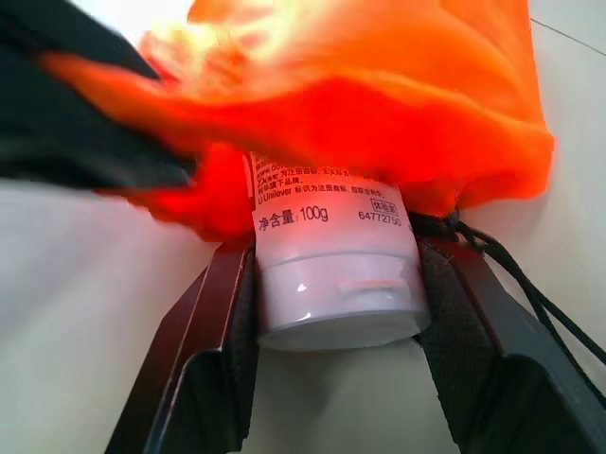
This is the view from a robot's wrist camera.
The white tube has a width of 3.5 cm.
The depth of the white tube is 7.1 cm.
